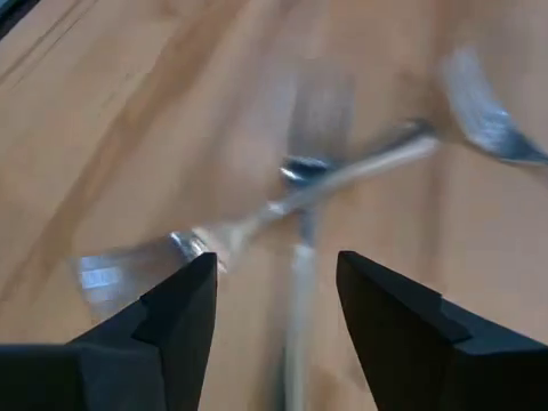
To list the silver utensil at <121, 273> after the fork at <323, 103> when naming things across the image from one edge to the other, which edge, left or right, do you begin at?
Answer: Right.
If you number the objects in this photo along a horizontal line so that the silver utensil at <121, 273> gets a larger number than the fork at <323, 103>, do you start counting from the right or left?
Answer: Right.
